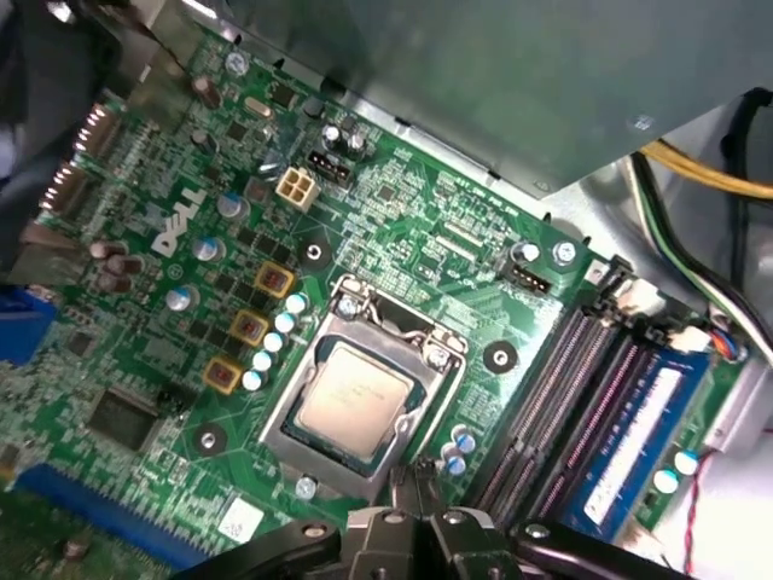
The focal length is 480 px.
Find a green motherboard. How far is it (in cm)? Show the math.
Position in the image: (399, 224)
Endpoints: (161, 527), (385, 132)
Size in the image = √((385 − 161)² + (527 − 132)²) = 454 px
Physical size ≈ 15.9 cm
Distance = focal length × physical size / size in the image = 480 × 15.9 / 454 = 16.8 cm
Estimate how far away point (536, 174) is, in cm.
15.8
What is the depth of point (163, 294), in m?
0.166
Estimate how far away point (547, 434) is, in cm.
16.5
